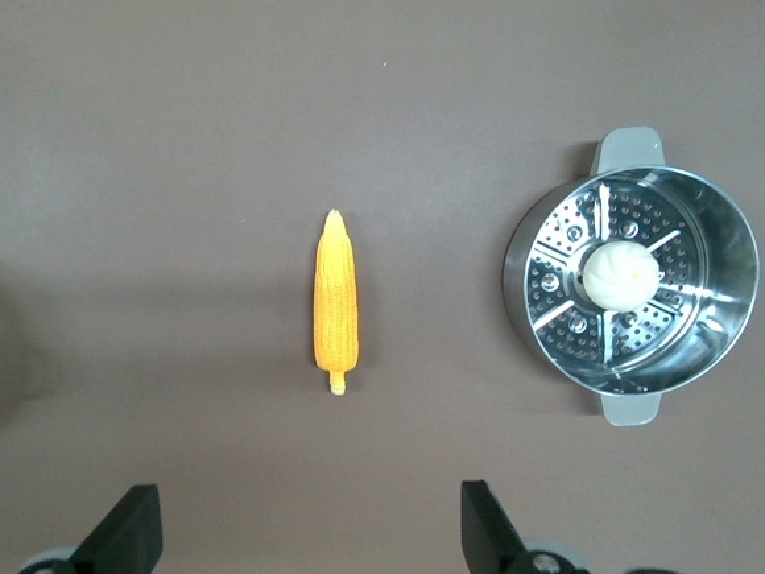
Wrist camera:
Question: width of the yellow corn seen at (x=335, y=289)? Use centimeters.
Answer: Approx. 4.6 centimeters.

